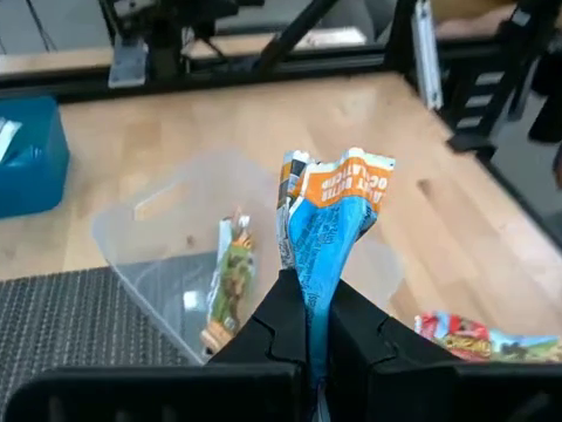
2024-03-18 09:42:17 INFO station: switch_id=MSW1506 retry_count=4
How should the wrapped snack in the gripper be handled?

It should be held gently but securely, so that the wrapper is not torn and its contents are not crushed.

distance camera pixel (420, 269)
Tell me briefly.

Maybe 35.7 centimetres.

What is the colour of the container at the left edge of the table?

The container at the left edge of the table is blue.

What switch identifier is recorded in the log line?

The identifier is MSW1506.

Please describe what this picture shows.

A black gripper holds a colourful snack wrapper above a wooden table, on which there are a translucent container with another packet in it, a further packet to the right, and a dark textured mat.

